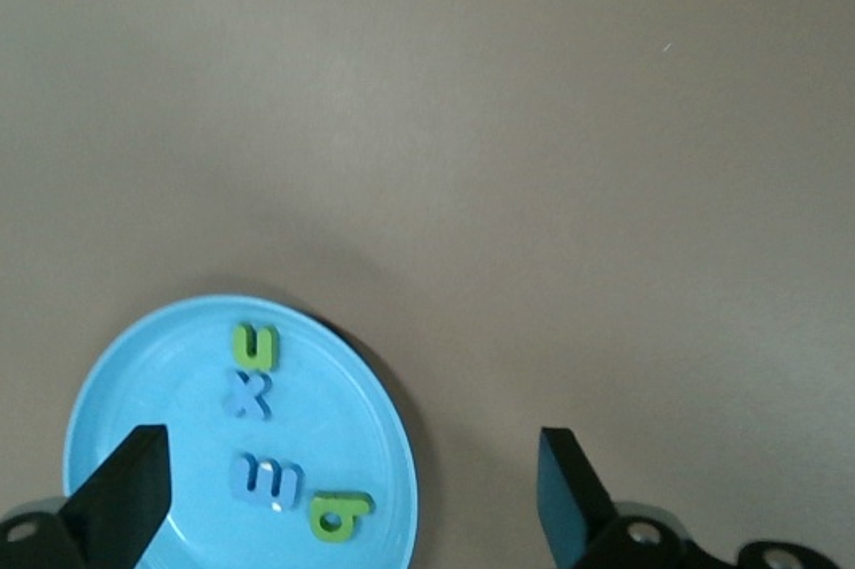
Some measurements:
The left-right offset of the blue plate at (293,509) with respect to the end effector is 44 mm left.
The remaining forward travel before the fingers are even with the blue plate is 165 mm.
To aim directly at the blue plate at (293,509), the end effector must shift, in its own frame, down.
